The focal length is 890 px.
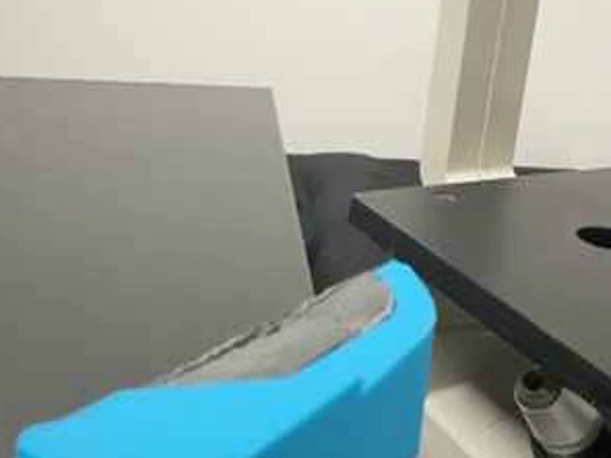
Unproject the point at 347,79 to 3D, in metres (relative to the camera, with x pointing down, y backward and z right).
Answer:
(-0.175, -1.038, 0.050)

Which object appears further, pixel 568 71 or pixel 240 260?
pixel 568 71

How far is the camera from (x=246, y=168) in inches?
18.35

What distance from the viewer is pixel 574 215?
0.36 m

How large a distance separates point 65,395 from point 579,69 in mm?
873

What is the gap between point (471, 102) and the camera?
416 mm

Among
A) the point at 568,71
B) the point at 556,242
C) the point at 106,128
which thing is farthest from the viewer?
the point at 568,71

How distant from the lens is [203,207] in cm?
40.9

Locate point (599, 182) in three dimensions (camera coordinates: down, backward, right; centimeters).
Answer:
(-2.1, -40.3, 13.1)

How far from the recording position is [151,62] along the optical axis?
3.363ft

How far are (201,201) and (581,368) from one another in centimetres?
20.8

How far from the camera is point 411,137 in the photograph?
106.8cm

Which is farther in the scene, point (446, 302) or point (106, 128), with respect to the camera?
point (106, 128)

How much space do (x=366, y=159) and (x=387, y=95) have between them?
0.08 meters

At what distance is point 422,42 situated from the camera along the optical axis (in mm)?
1023

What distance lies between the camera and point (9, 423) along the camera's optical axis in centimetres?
24.8

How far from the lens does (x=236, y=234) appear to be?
38.1cm

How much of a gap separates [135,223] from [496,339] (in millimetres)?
166

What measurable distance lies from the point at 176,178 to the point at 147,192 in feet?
0.08

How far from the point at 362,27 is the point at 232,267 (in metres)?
0.72

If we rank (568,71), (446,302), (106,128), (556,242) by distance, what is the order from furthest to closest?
(568,71) → (106,128) → (446,302) → (556,242)

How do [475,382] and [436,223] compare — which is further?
[475,382]

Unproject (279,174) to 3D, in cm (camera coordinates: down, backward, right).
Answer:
(-2.8, -45.8, -1.3)
